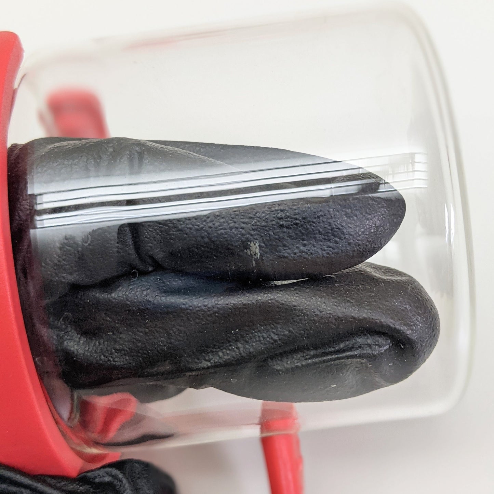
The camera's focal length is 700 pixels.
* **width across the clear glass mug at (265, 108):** 9.4 centimetres.
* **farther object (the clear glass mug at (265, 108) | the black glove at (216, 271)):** The clear glass mug.
